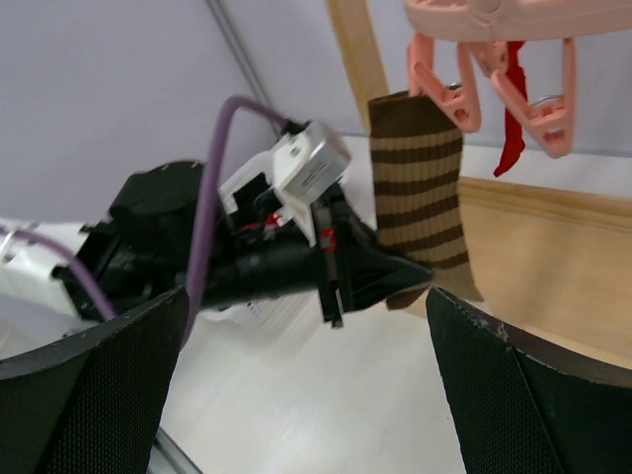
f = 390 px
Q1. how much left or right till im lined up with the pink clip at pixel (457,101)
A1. Right: 9.6 cm.

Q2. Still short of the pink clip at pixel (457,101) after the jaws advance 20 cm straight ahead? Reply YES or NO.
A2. NO.

